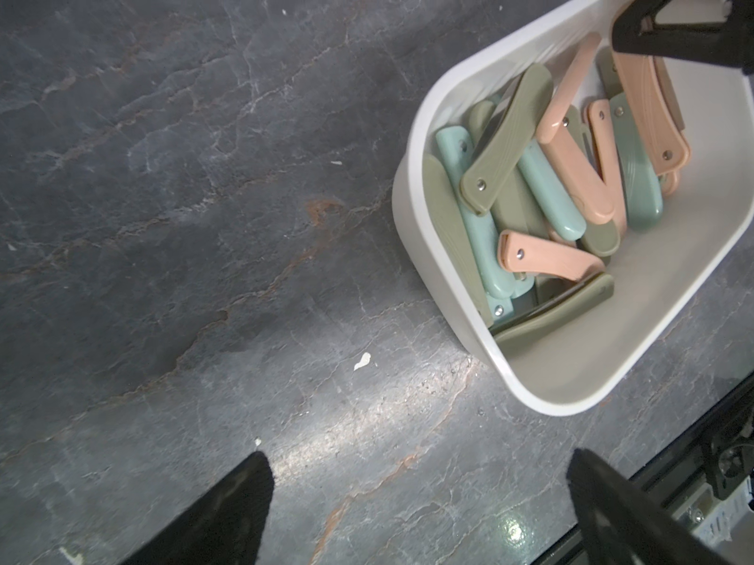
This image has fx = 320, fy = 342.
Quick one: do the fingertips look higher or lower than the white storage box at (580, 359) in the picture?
Lower
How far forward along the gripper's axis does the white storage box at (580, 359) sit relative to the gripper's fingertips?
82 millimeters
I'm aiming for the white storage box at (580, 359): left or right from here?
Right
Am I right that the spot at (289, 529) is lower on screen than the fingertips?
Yes
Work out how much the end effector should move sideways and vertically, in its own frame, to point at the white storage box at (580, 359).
93 millimeters right, 30 millimeters down
